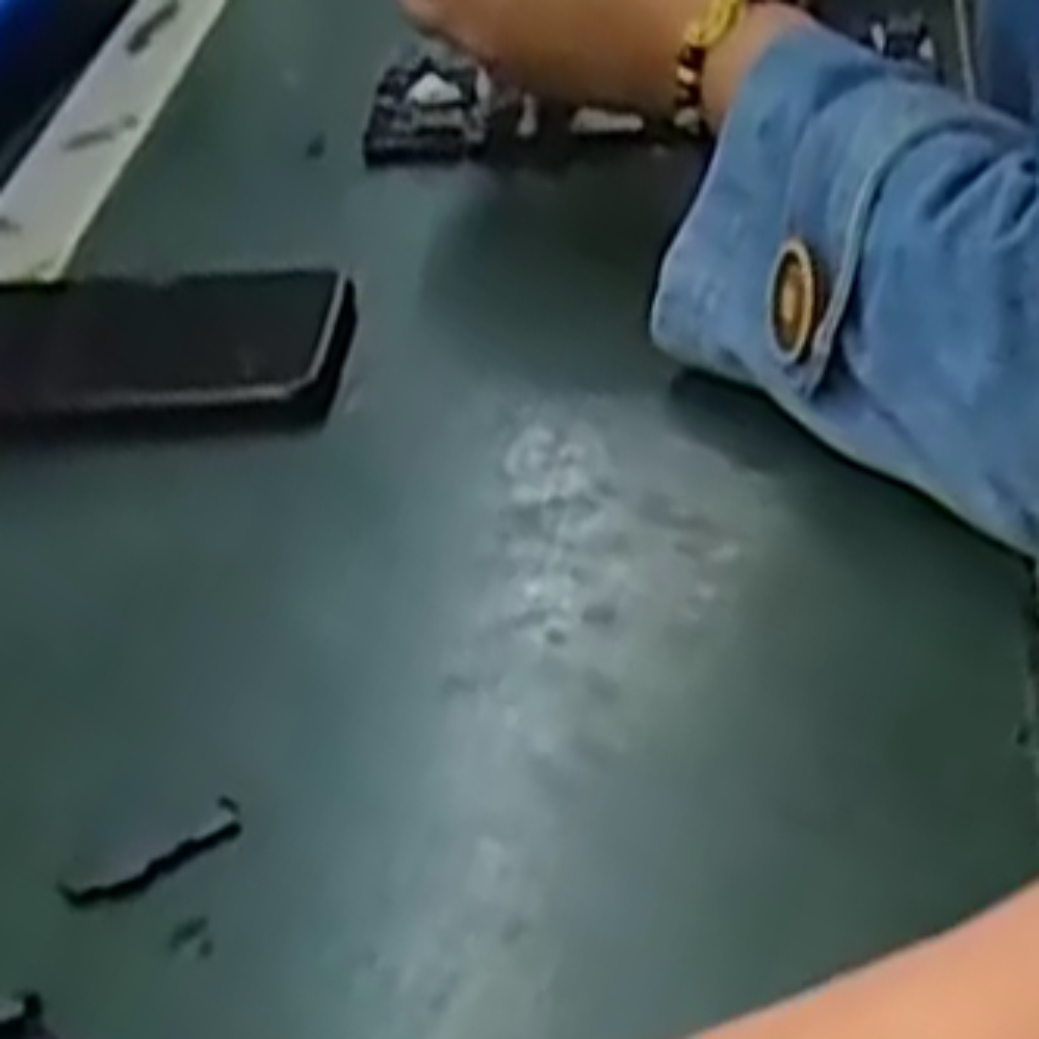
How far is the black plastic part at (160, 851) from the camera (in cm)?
43.4
